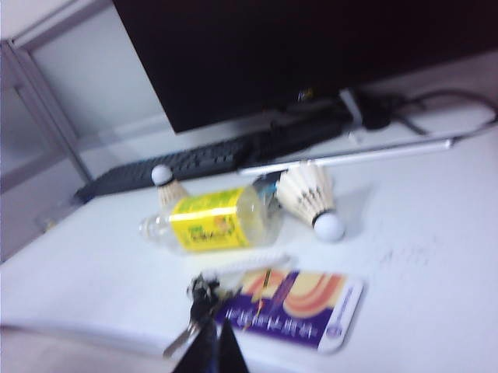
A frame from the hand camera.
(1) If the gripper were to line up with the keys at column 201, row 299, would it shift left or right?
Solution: left
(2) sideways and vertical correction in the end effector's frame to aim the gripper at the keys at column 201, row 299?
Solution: left: 0.04 m and down: 0.15 m
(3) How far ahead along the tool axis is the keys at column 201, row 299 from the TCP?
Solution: 0.14 m
